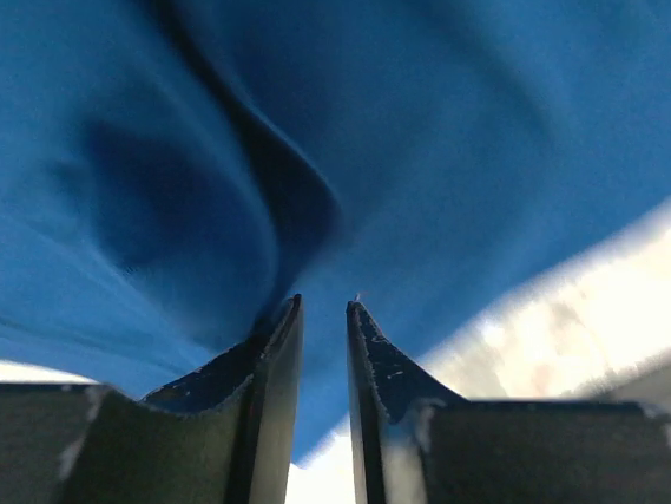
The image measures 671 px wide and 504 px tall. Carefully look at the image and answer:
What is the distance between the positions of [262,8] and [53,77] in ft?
0.166

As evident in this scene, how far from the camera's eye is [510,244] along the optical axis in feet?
0.583

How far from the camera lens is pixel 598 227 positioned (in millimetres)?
185

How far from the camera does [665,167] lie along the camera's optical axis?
167mm

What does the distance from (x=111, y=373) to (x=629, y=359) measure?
294 mm

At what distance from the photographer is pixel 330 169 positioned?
0.455ft

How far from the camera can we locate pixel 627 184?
0.170 meters

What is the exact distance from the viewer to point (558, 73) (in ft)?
0.422

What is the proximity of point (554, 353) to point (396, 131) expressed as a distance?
19.1 cm

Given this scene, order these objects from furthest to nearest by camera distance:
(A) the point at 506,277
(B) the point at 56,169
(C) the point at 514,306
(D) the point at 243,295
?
(C) the point at 514,306, (A) the point at 506,277, (D) the point at 243,295, (B) the point at 56,169

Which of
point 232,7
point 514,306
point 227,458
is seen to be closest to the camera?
point 227,458

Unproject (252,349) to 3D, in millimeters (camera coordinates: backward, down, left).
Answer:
(-101, 21, 18)

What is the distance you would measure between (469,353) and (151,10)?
0.210m

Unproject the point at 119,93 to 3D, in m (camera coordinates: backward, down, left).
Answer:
(-0.112, -0.038, 0.052)

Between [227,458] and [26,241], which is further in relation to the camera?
[26,241]

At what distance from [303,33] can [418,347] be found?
15.3 cm

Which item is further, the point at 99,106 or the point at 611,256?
the point at 611,256

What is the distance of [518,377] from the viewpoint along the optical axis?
27.2cm

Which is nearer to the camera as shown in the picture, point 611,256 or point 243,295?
point 243,295

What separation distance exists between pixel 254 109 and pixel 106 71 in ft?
0.115

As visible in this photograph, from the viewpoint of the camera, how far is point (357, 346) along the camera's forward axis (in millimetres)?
111

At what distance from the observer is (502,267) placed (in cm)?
18.7

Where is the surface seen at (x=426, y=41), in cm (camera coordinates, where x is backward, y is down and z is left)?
(-11.7, -5.3, -2.3)
